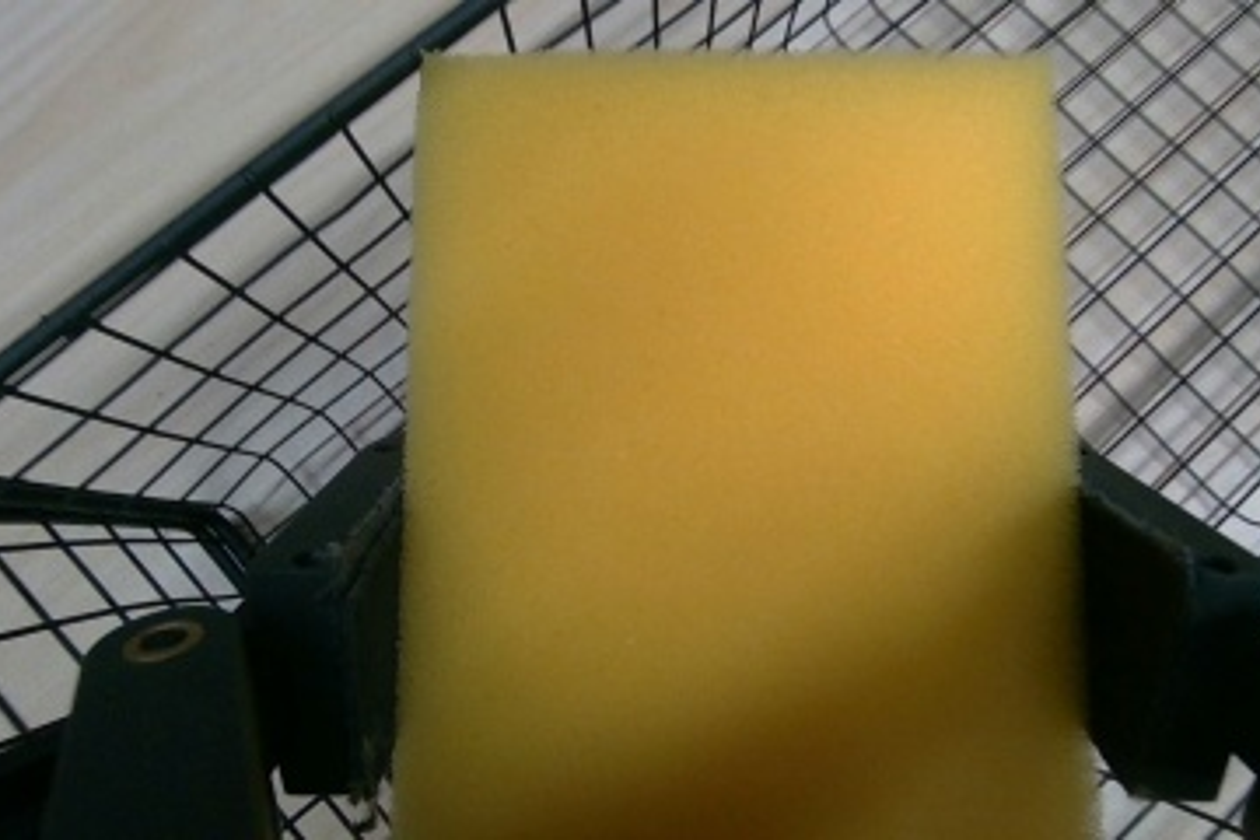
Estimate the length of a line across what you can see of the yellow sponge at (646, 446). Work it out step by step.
Actual size: about 6.6 cm
Endpoints: (407, 446), (1072, 446)
Size in pixels = 1072 - 407 = 665 px
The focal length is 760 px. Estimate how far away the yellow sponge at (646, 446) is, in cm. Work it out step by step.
Distance = focal length * actual size / size in pixels = 760 * 6.6 / 665 = 7.5 cm
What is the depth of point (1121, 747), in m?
0.070
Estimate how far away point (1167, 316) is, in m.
0.166
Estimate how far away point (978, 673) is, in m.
0.073
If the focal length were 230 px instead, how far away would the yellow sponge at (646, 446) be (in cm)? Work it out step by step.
Distance = focal length * actual size / size in pixels = 230 * 6.6 / 665 = 2.3 cm
